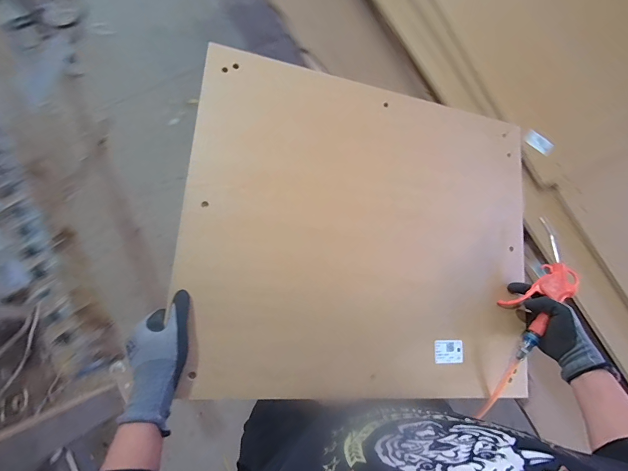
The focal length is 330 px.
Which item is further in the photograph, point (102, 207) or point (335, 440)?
point (102, 207)

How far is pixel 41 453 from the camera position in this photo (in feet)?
3.346

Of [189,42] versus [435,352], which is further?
[189,42]

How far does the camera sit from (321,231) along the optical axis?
0.587 meters

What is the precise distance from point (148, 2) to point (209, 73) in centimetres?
166.7

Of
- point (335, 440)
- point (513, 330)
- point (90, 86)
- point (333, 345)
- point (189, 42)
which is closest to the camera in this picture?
point (335, 440)

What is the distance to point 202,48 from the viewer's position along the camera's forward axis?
1851 millimetres

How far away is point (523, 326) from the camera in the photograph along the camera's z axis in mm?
647

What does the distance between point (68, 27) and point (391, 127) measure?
76.82 inches

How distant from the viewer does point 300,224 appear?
577 mm

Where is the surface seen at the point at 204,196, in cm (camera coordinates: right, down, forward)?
(-17.5, -6.2, 52.4)

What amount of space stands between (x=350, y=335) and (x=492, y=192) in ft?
1.399

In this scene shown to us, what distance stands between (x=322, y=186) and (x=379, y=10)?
0.773 m

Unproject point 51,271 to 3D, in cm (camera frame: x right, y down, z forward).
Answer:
(-44.1, 6.0, 55.2)

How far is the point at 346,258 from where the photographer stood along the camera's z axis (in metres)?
0.590

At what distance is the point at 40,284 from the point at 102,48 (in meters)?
1.639

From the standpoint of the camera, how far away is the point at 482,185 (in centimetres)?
68.7

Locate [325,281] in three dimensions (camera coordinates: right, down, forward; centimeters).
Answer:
(2.0, 8.1, 57.0)

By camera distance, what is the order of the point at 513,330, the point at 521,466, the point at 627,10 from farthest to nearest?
the point at 627,10
the point at 513,330
the point at 521,466

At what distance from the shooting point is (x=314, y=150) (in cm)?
59.8

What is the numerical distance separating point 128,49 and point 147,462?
2.028 m

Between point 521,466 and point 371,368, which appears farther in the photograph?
point 371,368

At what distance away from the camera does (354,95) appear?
2.031ft
